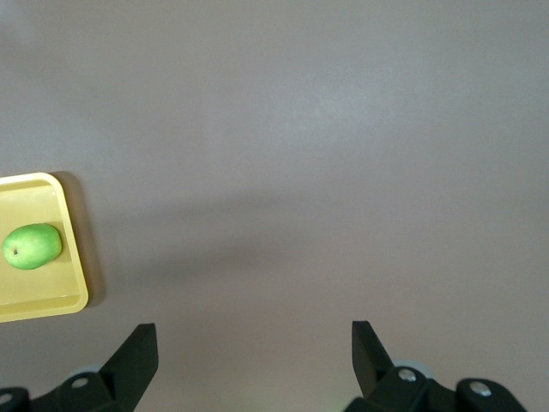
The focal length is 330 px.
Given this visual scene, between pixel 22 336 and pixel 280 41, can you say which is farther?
pixel 22 336

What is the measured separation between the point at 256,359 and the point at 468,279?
17.12 inches

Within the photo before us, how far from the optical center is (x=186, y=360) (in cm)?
66.0

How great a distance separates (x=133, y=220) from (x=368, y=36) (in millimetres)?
521

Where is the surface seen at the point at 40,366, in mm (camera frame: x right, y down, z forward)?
(-479, 323, 668)

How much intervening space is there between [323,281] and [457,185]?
0.295 meters

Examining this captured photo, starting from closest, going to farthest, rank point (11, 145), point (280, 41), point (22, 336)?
1. point (280, 41)
2. point (11, 145)
3. point (22, 336)

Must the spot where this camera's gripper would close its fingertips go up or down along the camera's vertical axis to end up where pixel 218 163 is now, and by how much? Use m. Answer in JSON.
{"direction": "up", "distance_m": 0.137}

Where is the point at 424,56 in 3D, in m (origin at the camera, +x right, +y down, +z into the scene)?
(0.247, -0.252, 0.550)

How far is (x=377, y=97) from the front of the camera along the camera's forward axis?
0.563 m

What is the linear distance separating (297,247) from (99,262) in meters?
0.377

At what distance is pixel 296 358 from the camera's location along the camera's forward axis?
65.4 centimetres

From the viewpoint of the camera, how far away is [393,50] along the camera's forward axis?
1.801 ft

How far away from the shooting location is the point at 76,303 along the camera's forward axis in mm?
607

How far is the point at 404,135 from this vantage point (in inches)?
22.58

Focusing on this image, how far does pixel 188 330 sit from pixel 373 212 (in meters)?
0.422

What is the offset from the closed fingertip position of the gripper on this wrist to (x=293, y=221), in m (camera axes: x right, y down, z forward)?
(0.042, -0.035, 0.441)

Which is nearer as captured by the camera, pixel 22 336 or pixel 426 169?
pixel 426 169

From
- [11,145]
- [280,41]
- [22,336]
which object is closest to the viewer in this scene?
[280,41]

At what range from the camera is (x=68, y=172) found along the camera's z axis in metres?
0.597

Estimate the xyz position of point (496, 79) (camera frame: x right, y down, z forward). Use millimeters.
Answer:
(370, -216, 554)

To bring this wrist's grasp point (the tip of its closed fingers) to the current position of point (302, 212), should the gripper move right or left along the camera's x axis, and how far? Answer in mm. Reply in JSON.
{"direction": "right", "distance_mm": 58}

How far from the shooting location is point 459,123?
1.863 feet

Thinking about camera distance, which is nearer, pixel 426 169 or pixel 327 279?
pixel 426 169

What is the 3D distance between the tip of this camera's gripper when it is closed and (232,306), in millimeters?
497

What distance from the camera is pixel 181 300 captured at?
2.092ft

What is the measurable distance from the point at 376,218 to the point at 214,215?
0.966 feet
